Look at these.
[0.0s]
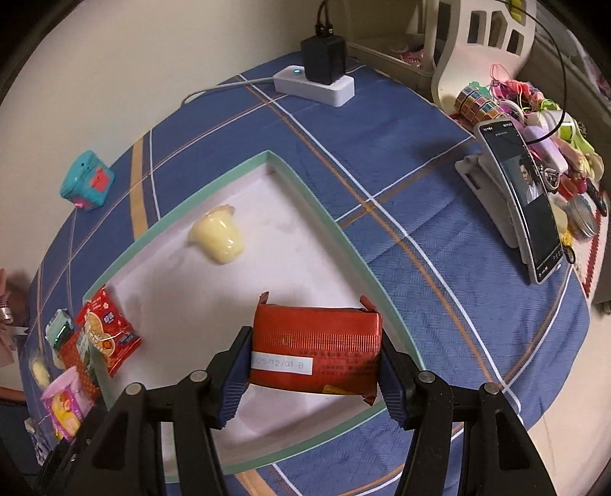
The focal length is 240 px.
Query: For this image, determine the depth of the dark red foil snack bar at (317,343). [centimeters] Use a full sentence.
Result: The photo places the dark red foil snack bar at (317,343) at a depth of 9.6 cm.
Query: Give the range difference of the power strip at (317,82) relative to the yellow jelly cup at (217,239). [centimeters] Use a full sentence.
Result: Along the optical axis, the power strip at (317,82) lies beyond the yellow jelly cup at (217,239) by 6.0 cm.
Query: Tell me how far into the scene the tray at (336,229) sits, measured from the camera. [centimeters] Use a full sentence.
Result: From where the picture was taken, the tray at (336,229) is about 16.9 cm away.
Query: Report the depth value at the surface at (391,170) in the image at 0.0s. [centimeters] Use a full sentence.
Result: The range from the camera to the surface at (391,170) in the image at 0.0s is 21.2 cm.
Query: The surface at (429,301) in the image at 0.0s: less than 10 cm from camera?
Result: No.
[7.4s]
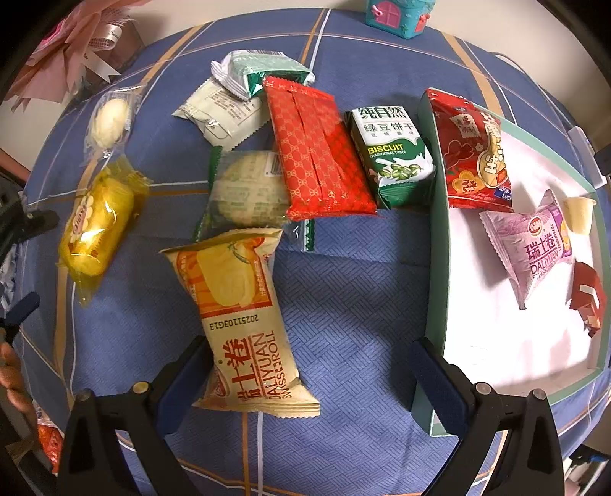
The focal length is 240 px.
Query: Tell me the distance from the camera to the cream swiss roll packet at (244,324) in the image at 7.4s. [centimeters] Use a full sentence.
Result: In camera coordinates, the cream swiss roll packet at (244,324) in the image at 7.4s has a depth of 9.5 cm.
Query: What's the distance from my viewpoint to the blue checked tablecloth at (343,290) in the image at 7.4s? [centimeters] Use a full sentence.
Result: The blue checked tablecloth at (343,290) in the image at 7.4s is at a depth of 12.9 cm.
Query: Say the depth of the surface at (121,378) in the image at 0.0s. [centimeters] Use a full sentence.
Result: The z-distance from the camera to the surface at (121,378) in the image at 0.0s is 18.1 cm.
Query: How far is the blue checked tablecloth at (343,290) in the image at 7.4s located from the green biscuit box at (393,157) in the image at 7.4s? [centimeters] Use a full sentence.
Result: The segment joining the blue checked tablecloth at (343,290) in the image at 7.4s and the green biscuit box at (393,157) in the image at 7.4s has a length of 8.1 cm.
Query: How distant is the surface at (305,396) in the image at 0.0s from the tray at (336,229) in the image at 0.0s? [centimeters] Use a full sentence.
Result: The real-world distance between the tray at (336,229) in the image at 0.0s and the surface at (305,396) in the image at 0.0s is approximately 12.9 cm.
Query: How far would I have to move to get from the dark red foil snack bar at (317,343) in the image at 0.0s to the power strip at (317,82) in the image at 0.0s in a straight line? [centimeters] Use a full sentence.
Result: Measured in 3D, the distance from the dark red foil snack bar at (317,343) in the image at 0.0s to the power strip at (317,82) in the image at 0.0s is 31.0 cm.
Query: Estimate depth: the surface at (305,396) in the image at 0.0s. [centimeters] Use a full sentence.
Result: The camera is separated from the surface at (305,396) in the image at 0.0s by 16.1 cm.
